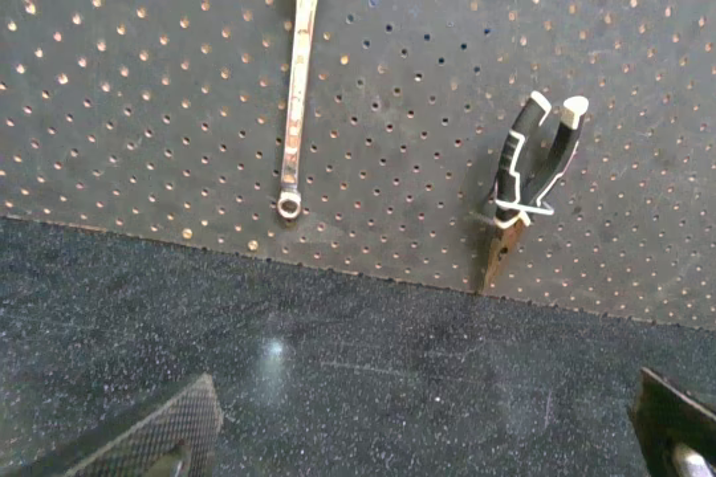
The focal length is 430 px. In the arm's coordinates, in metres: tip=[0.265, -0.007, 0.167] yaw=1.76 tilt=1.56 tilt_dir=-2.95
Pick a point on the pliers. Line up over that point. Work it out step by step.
Pliers: pixel (523, 187)
Going straight down, the gripper lands: below the picture
Offset right in the picture ≈ 0.075 m
Offset up in the picture ≈ 0.250 m
Picture right, in the arm's axes = (cos(yaw), sin(yaw)) = (cos(1.76), sin(1.76)) = (-0.188, 0.982)
Picture up, in the arm's axes = (-sin(yaw), cos(yaw)) = (-0.982, -0.188)
Move = offset right × picture right + offset up × picture up = 0.075 × (-0.188, 0.982) + 0.250 × (-0.982, -0.188) = (-0.260, 0.027) m
Goal = tip + move = (0.265, -0.007) + (-0.260, 0.027) = (0.005, 0.020) m
Distance to move = √((-0.260)² + 0.027²) = 0.261 m
Lined up to begin with (within 0.02 m)? 0.261 ≥ 0.02, so no
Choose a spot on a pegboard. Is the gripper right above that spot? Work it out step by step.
Pegboard: pixel (687, 239)
Going straight down, the gripper lands: below the picture
Offset right in the picture ≈ 0.240 m
Offset up in the picture ≈ 0.281 m
Picture right, in the arm's axes = (cos(yaw), sin(yaw)) = (cos(1.76), sin(1.76)) = (-0.188, 0.982)
Picture up, in the arm's axes = (-sin(yaw), cos(yaw)) = (-0.982, -0.188)
Move = offset right × picture right + offset up × picture up = 0.240 × (-0.188, 0.982) + 0.281 × (-0.982, -0.188) = (-0.321, 0.183) m
Goal = tip + move = (0.265, -0.007) + (-0.321, 0.183) = (-0.056, 0.176) m
Distance to move = √((-0.321)² + 0.183²) = 0.369 m
Lined up (within 0.02 m)? 0.369 ≥ 0.02, so no
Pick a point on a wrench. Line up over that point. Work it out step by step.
Wrench: pixel (284, 211)
Going straight down, the gripper lands: below the picture
Offset right in the picture ≈ -0.102 m
Offset up in the picture ≈ 0.238 m
Picture right, in the arm's axes = (cos(yaw), sin(yaw)) = (cos(1.76), sin(1.76)) = (-0.188, 0.982)
Picture up, in the arm's axes = (-sin(yaw), cos(yaw)) = (-0.982, -0.188)
Move = offset right × picture right + offset up × picture up = -0.102 × (-0.188, 0.982) + 0.238 × (-0.982, -0.188) = (-0.215, -0.145) m
Goal = tip + move = (0.265, -0.007) + (-0.215, -0.145) = (0.050, -0.152) m
Distance to move = √((-0.215)² + (-0.145)²) = 0.259 m
Lined up to begin with (within 0.02 m)? 0.259 ≥ 0.02, so no
